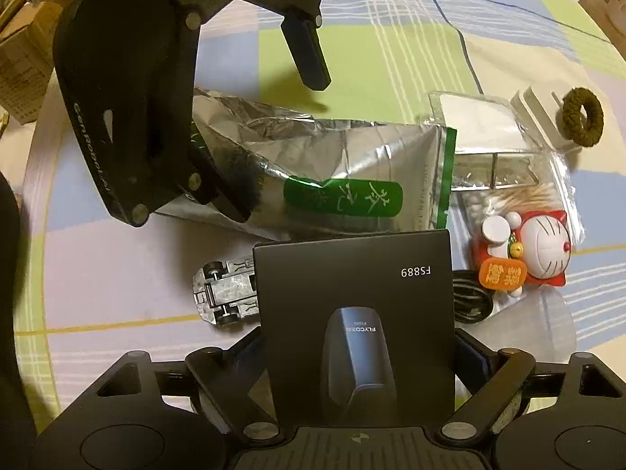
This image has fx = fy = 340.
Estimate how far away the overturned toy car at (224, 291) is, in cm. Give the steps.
Real span ≈ 3.0 cm
Opposite edges: (220, 261), (230, 324)
Apparent span = √((230 − 220)² + (324 − 261)²) = 64 px
Distance from the camera = focal length × real span ÷ apparent span = 340 × 3.0 ÷ 64 = 15.9 cm
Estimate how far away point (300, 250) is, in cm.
9.8
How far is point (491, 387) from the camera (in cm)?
7.2
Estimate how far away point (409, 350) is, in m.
0.102
